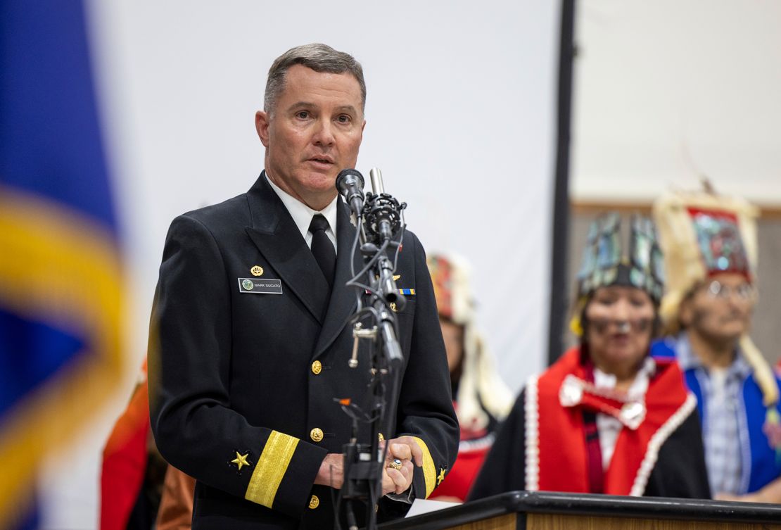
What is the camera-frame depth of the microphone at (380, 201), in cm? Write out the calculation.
Opposite edges: (376, 167), (379, 243)
True size across the line of sight ≈ 12.1 cm
Apparent size = √((379 - 376)² + (243 - 167)²) = 76 px
Focal length ≈ 4610 px
Distance = focal length · true size / apparent size = 4610 · 12.1 / 76 = 734.0 cm
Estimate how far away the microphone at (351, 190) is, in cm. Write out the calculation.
Opposite edges: (339, 173), (362, 212)
True size across the line of sight ≈ 7.2 cm
Apparent size = √((362 - 339)² + (212 - 173)²) = 45 px
Distance = focal length · true size / apparent size = 4610 · 7.2 / 45 = 737.6 cm
